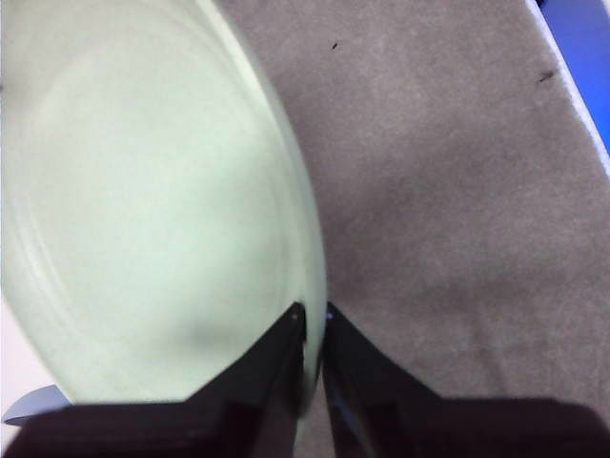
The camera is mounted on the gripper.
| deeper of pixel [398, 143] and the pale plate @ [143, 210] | Pixel [398, 143] |
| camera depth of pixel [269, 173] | 14.1 cm |
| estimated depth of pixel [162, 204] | 16.8 cm |
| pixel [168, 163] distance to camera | 16.1 cm |
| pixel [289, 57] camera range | 37.5 cm |
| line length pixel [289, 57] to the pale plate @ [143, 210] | 25.1 cm |
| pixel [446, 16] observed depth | 28.7 cm |
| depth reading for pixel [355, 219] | 34.6 cm |
